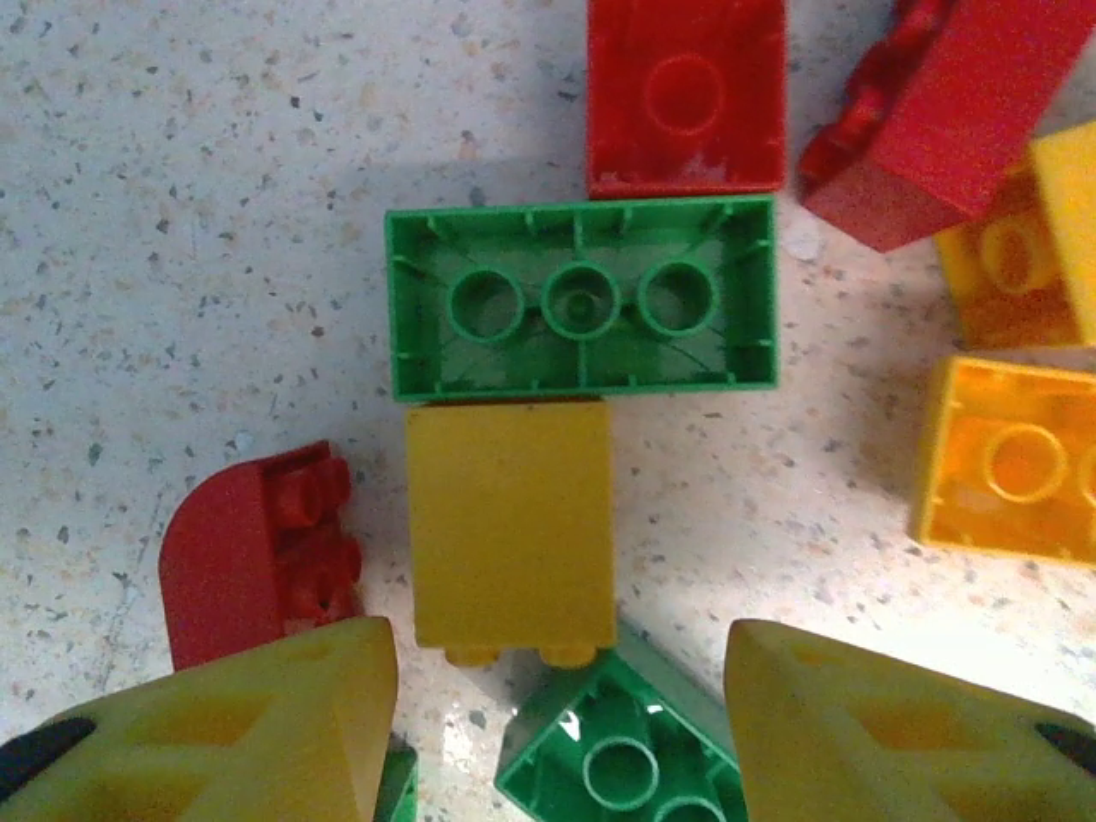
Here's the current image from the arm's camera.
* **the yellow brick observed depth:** 0.102 m
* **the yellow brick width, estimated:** 0.031 m
